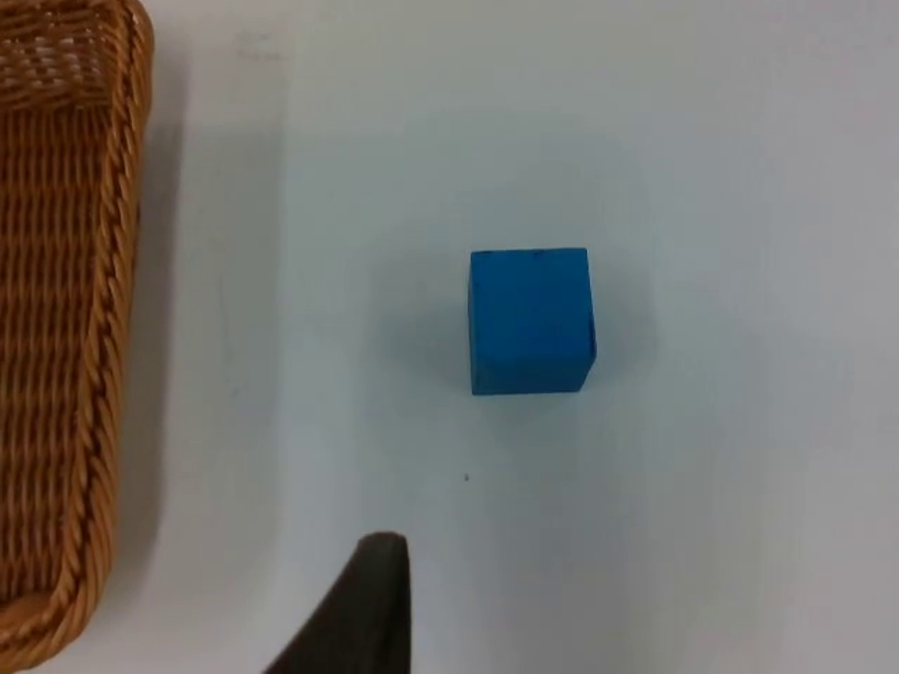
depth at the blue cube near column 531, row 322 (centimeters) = 34.8
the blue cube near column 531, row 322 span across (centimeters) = 5.0
